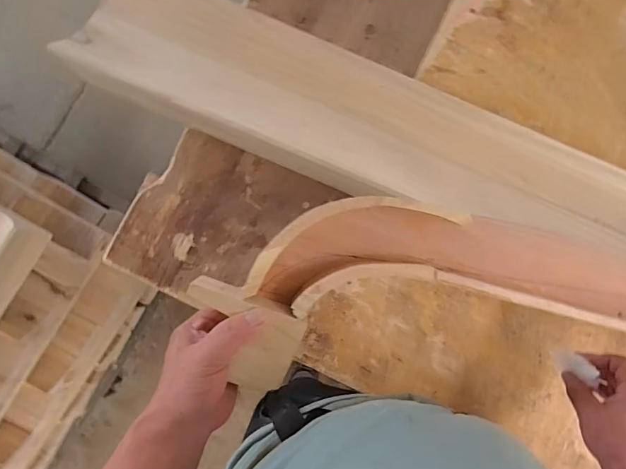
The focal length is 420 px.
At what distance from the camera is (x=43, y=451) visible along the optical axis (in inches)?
43.58

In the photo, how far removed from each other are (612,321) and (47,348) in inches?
40.73

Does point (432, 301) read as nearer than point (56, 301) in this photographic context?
Yes

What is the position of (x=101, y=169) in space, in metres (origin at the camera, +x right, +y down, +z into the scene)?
(-0.600, -0.182, 1.312)

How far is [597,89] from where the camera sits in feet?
2.00

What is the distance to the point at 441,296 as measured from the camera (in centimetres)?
57.1

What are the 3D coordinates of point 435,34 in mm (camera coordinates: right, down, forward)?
(187, -297, 637)

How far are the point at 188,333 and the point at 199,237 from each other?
0.795ft

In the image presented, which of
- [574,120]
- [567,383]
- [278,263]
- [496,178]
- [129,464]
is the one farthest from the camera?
[574,120]

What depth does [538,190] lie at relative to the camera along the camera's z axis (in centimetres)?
53.2

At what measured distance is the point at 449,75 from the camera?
2.067 feet

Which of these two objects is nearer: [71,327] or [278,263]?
[278,263]

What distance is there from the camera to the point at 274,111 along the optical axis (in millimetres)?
547

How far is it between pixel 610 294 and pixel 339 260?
31.1 cm

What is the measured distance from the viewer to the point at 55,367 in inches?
37.93

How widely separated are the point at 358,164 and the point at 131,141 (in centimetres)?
100.5

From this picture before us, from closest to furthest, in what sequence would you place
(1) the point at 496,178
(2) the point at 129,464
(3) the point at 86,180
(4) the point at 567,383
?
(2) the point at 129,464
(4) the point at 567,383
(1) the point at 496,178
(3) the point at 86,180

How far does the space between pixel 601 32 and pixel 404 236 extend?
19.94 inches

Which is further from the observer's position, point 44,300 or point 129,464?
point 44,300

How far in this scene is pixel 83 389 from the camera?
113.1 centimetres

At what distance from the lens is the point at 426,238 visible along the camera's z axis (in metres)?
0.42

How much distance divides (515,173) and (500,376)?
0.28m

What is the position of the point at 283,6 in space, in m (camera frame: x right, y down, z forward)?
(-0.039, -0.335, 0.658)
